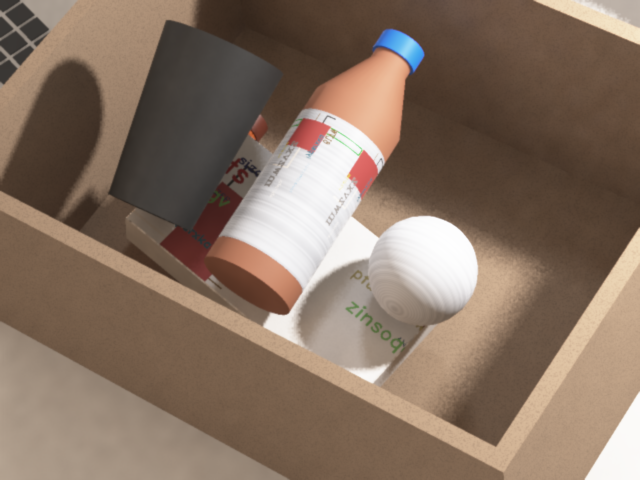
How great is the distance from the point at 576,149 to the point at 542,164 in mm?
40

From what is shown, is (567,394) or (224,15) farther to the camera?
(224,15)

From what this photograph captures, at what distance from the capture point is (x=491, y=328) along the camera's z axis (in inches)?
50.83

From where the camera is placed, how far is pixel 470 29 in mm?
1287

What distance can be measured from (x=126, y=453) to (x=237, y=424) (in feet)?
0.29

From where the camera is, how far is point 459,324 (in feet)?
4.25

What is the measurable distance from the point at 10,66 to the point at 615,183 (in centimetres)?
44.6

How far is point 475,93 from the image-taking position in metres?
1.34

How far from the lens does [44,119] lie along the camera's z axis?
49.78 inches

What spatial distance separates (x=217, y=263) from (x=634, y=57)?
0.929ft

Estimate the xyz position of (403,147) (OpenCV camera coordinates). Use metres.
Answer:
(0.058, -0.064, 1.378)

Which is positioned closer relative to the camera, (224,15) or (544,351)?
(544,351)

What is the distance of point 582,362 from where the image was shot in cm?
109.6

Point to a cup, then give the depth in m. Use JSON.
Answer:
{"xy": [190, 122], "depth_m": 1.189}

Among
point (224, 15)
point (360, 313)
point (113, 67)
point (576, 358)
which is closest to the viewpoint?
point (576, 358)

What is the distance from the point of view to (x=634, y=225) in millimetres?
1324

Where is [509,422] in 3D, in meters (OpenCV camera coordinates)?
(0.120, 0.115, 1.252)

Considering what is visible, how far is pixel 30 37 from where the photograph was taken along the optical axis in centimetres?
145.3
